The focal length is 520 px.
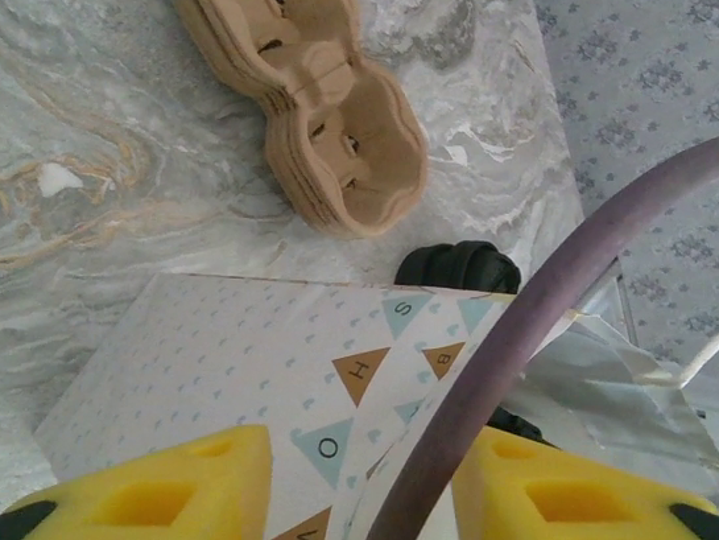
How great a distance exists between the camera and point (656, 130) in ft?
2.173

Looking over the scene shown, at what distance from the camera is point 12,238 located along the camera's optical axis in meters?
0.270

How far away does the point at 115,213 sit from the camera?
0.999ft

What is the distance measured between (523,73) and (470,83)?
11.1cm

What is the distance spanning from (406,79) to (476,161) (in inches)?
4.78

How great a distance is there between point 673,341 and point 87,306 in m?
0.786

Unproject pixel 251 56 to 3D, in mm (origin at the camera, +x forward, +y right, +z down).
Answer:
(283, -60, -118)

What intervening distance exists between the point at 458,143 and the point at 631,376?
0.430 meters

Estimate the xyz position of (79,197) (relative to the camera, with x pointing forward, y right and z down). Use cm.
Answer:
(29.1, -16.0, -4.1)

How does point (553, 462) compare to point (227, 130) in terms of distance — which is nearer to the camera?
point (553, 462)

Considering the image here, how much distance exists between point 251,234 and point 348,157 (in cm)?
9.1

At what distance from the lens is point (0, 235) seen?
0.266 m

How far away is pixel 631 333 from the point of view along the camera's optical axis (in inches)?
31.34

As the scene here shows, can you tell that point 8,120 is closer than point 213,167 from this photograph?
Yes

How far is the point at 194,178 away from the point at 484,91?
0.351 m

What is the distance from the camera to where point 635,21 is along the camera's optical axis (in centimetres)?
62.6

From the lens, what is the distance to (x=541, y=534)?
5.8 cm

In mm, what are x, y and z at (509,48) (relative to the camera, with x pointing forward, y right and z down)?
(587, 172, -254)

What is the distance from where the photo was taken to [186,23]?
0.291 meters

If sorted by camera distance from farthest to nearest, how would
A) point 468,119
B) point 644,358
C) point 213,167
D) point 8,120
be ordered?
point 468,119
point 213,167
point 8,120
point 644,358

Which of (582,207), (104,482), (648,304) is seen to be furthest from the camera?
(648,304)

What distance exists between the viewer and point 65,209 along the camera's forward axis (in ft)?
0.941

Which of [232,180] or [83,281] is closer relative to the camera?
[83,281]
